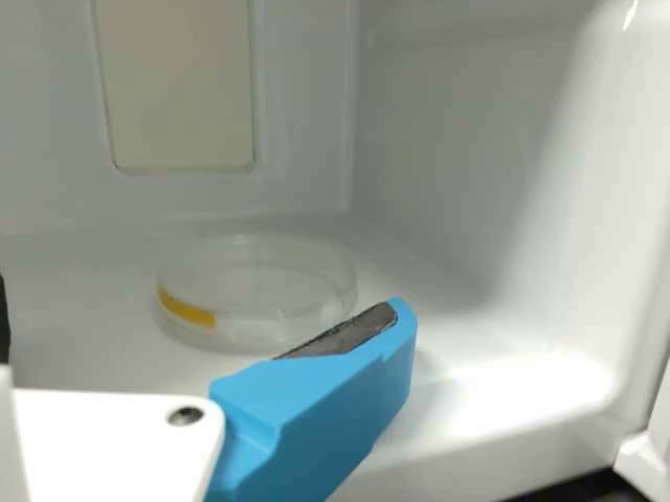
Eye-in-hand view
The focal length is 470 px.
Point [312, 137] is further than point [581, 354] by how much? 7.1 inches.
Point [79, 50] from point [561, 203], distance? 12.0 inches.
distance from camera to point [79, 50]? 12.1 inches.
